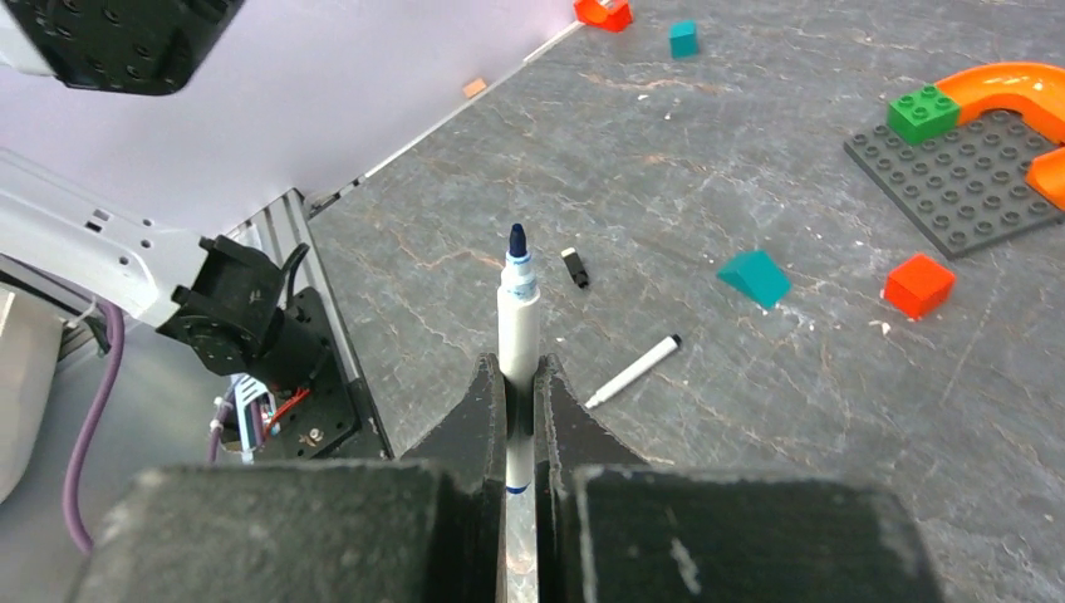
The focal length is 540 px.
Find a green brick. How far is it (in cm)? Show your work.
Location: (924, 111)
Edges: (914, 92), (933, 137)
Apparent span = sqrt((933 - 914)^2 + (137 - 92)^2) = 49 px
Physical span: about 3.7 cm
Depth = focal length * physical span / apparent span = 540 * 3.7 / 49 = 40.8 cm
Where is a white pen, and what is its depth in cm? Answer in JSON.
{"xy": [518, 314], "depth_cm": 11.3}
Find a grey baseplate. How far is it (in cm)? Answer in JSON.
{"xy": [967, 168], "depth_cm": 37.0}
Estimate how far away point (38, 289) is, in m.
0.636
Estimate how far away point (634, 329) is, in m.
0.410
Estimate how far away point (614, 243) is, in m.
0.464
